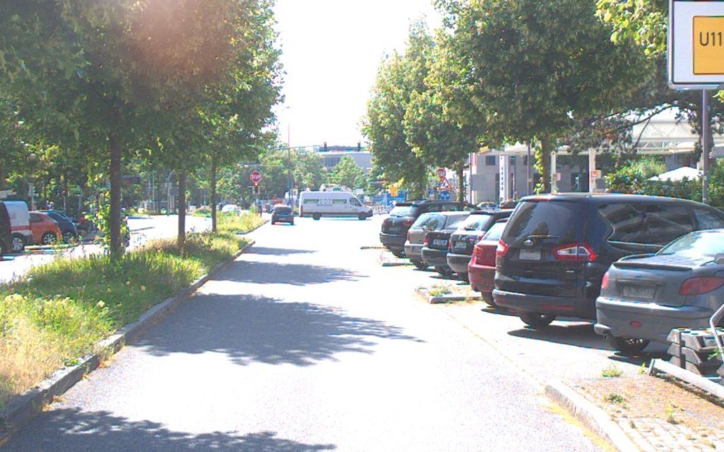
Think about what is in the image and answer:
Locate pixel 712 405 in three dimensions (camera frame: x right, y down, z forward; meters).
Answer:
(2.50, 1.22, 7.86)

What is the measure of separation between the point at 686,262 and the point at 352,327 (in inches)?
173

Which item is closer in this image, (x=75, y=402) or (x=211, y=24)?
(x=75, y=402)

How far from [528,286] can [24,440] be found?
7.90m

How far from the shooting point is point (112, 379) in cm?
921

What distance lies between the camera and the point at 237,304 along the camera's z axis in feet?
53.2

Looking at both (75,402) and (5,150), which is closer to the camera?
(75,402)

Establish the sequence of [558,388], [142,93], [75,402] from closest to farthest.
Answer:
[75,402] → [558,388] → [142,93]

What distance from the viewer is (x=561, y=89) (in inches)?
773

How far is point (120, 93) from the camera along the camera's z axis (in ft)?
60.3

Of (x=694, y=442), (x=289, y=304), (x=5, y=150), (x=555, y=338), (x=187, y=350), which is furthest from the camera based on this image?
(x=5, y=150)

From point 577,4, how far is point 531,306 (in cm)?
645

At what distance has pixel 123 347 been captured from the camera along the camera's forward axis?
11.3 metres

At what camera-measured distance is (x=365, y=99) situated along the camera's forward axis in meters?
42.0

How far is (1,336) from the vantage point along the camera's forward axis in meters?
8.87

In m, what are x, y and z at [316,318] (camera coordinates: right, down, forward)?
(-0.60, 1.16, 14.46)

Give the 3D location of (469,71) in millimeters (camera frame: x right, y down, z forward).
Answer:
(1991, -2709, 20229)

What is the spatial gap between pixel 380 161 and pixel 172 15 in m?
24.8

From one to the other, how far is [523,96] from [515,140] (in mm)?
1907

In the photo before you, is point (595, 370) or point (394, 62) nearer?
point (595, 370)

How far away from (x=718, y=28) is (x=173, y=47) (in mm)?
11229

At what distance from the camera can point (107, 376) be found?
9.46 m

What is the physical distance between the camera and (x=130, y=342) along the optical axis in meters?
11.6
